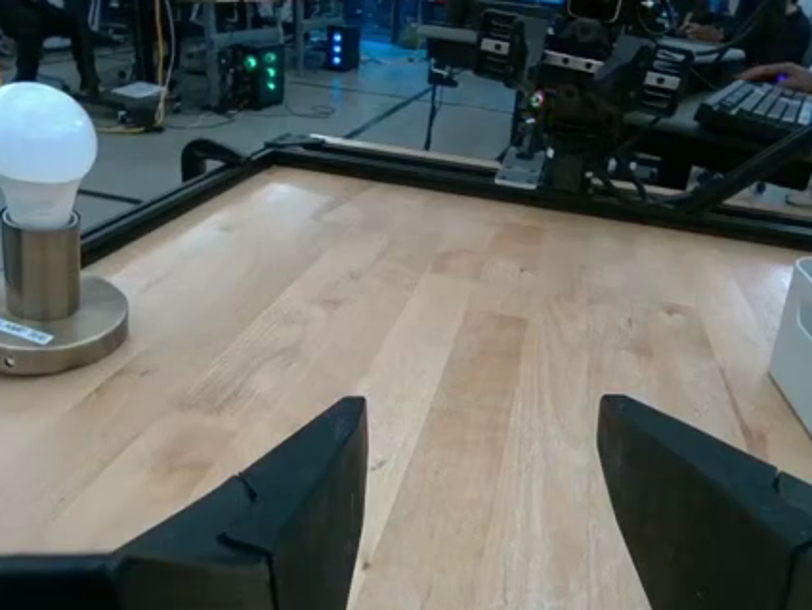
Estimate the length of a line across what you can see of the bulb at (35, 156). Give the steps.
Physical span ≈ 7.9 cm
Edges: (35, 83), (35, 228)
Span in pixels = 228 - 83 = 145 px
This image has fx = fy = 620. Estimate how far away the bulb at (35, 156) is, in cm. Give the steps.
Depth = focal length * physical span / span in pixels = 620 * 7.9 / 145 = 33.8 cm
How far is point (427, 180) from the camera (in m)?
0.76
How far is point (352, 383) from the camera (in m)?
0.39
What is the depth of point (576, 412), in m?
0.39
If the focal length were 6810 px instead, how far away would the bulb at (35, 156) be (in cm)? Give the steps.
Depth = focal length * physical span / span in pixels = 6810 * 7.9 / 145 = 371.0 cm
